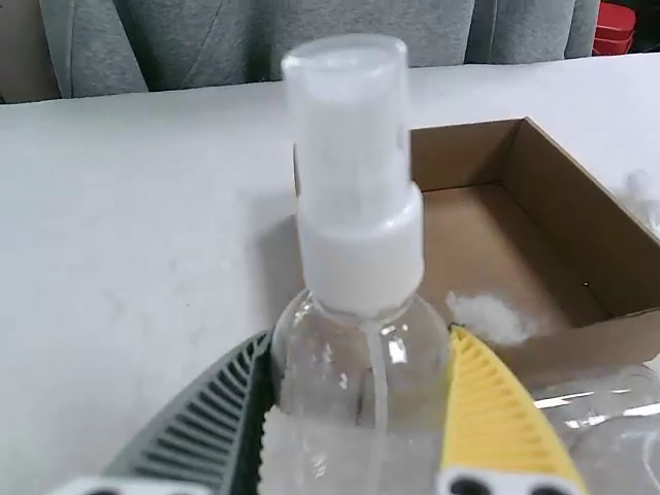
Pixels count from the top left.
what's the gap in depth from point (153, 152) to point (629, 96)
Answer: about 79 millimetres
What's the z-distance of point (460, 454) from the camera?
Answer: about 81 millimetres
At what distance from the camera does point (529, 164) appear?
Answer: about 300 millimetres
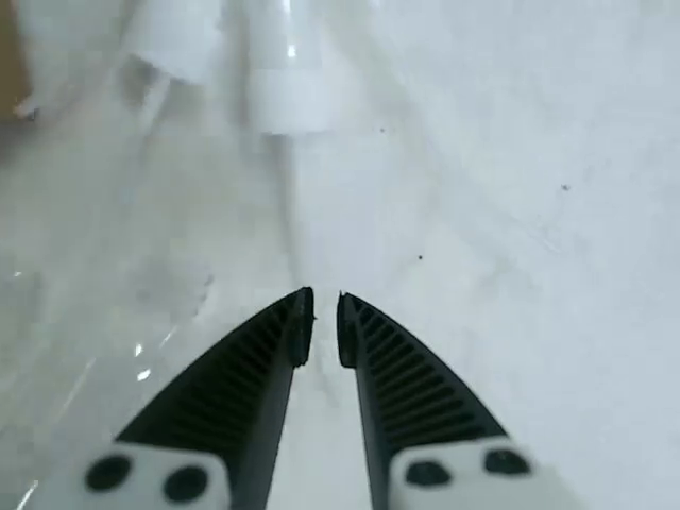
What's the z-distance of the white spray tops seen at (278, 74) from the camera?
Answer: about 142 millimetres
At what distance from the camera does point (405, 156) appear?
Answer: about 153 millimetres
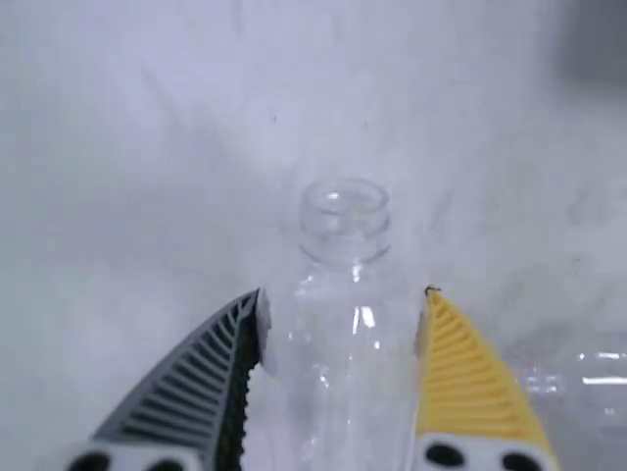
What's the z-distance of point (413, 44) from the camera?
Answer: about 158 millimetres
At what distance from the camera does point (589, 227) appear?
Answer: about 165 millimetres
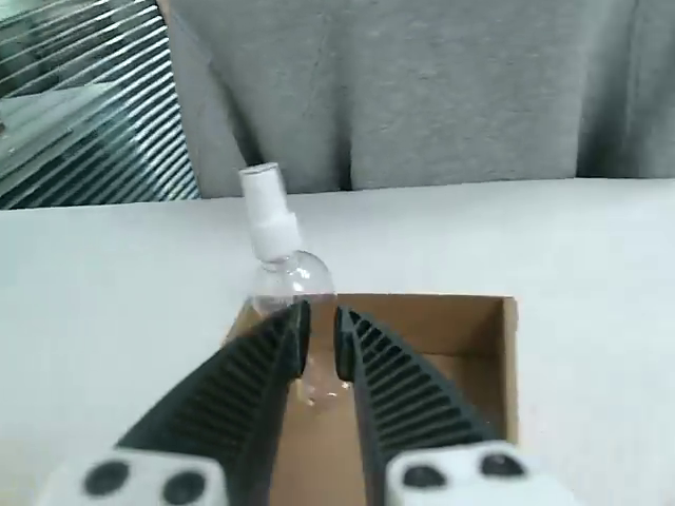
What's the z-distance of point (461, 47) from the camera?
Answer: about 341 millimetres
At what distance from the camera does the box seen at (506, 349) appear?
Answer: about 226 millimetres
